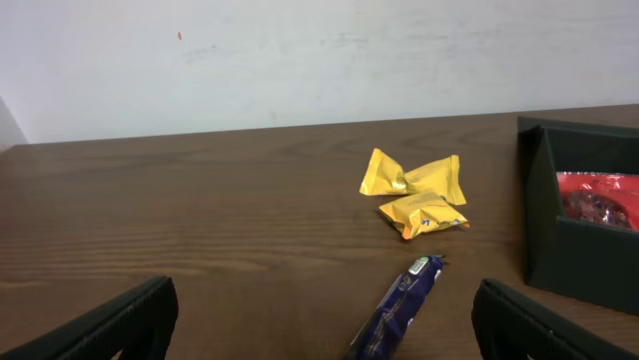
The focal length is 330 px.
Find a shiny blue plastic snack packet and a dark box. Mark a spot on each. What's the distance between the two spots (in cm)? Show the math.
Shiny blue plastic snack packet: pixel (377, 339), depth ≈ 21.5 cm
Dark box: pixel (582, 254), depth ≈ 24.0 cm
Offset across the image ≈ 16.6 cm
Depth offset = 24.0 − 21.5 = 2.5 cm
Total distance = √(offset across the image² + depth offset²) = √(16.6² + 2.5²) = 16.8 cm
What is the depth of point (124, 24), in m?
0.513
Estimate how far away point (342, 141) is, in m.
0.538
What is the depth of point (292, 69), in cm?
56.0
